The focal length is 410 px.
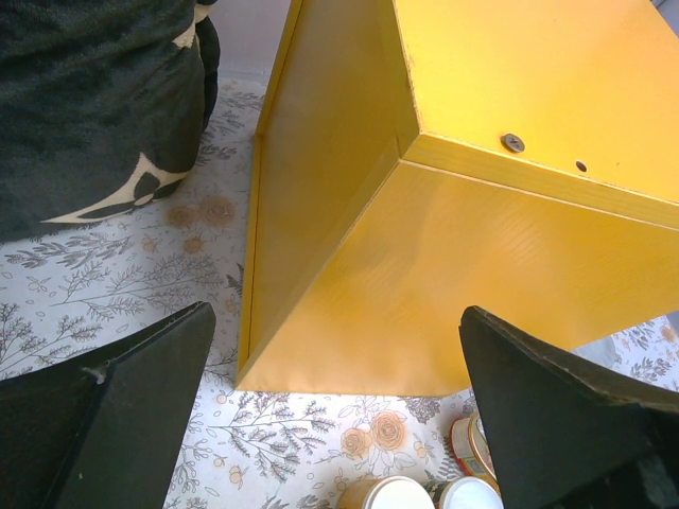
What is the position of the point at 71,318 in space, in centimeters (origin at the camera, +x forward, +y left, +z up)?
(37.5, 24.9, -5.4)

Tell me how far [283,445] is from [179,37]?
0.373m

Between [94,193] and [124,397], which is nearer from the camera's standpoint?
[124,397]

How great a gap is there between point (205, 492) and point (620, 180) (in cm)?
37.4

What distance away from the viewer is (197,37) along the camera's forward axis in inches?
16.75

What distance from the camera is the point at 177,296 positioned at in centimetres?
42.2

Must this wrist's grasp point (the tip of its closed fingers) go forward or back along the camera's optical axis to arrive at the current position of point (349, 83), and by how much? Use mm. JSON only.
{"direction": "forward", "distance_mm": 49}

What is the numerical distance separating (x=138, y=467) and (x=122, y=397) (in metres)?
0.020

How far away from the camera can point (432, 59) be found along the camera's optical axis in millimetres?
145

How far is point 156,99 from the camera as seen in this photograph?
0.344m

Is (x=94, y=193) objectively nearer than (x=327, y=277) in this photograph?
No

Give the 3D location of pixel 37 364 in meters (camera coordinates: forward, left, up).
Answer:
(0.349, 0.261, -0.089)

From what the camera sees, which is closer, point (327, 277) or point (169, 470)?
point (169, 470)

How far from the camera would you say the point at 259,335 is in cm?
35.0

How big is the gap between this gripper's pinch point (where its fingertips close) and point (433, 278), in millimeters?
76

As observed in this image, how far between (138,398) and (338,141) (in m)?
0.145

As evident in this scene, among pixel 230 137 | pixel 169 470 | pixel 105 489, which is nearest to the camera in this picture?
pixel 105 489

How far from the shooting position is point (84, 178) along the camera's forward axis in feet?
1.121

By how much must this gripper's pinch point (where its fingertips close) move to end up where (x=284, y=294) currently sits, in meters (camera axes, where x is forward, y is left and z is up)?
(0.126, 0.034, -0.004)

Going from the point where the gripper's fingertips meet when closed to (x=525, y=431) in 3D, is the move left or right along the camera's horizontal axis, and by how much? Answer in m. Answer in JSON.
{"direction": "right", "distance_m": 0.046}

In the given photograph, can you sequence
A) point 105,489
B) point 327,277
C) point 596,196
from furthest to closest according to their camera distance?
point 327,277
point 596,196
point 105,489

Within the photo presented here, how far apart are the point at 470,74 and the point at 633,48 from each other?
0.517 ft

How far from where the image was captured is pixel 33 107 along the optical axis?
0.278 meters

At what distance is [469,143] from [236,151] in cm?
46.5

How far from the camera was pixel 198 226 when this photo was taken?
469 millimetres

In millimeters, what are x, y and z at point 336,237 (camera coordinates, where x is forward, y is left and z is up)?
(179, 2, 10)

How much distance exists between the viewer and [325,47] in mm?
260
